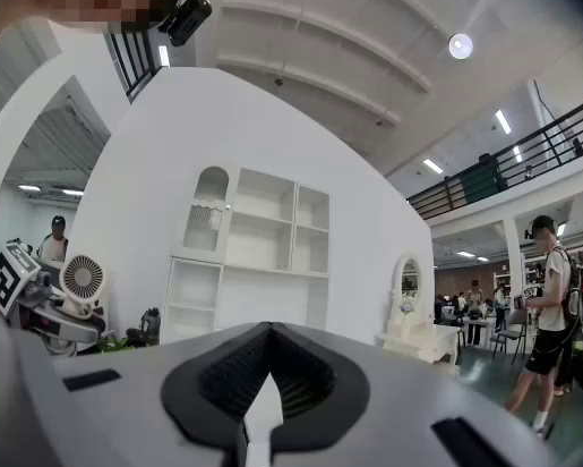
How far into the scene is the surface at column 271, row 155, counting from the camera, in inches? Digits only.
57.3
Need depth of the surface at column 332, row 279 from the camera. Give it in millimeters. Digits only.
1389
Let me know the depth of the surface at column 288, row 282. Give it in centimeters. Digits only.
128.9
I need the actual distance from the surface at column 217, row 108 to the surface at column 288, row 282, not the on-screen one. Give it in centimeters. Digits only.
175.1
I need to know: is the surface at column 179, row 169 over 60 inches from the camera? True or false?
false
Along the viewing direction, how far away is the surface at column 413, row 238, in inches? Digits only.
77.8
